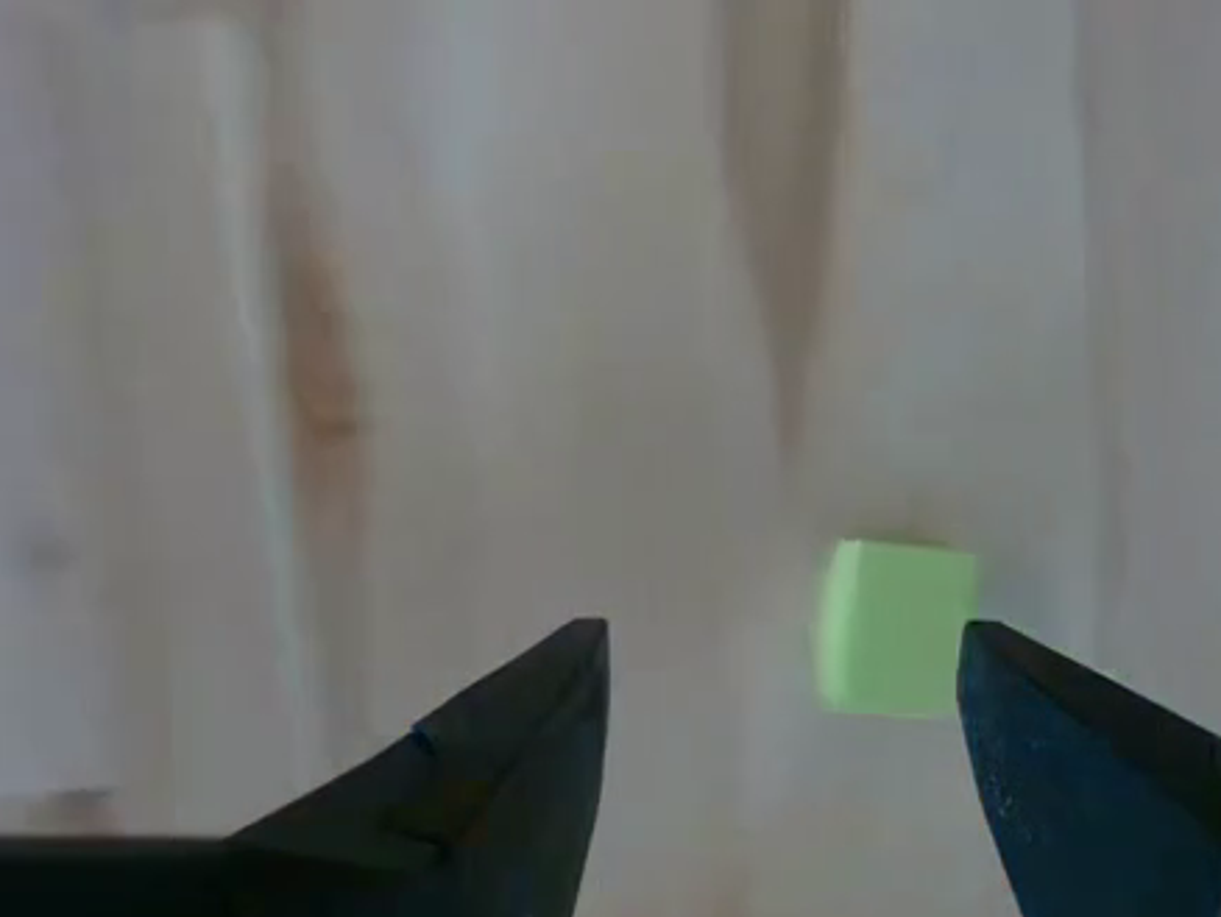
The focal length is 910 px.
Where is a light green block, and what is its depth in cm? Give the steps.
Position in the image: (899, 589)
Edges: (887, 716), (903, 544)
Size in pixels = sqrt((903 - 887)**2 + (716 - 544)**2) = 173 px
Physical size ~ 3.8 cm
Distance = focal length * physical size / size in pixels = 910 * 3.8 / 173 = 20.0 cm
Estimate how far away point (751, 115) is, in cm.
19.1
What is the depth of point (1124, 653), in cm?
21.3
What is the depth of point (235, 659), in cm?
18.9
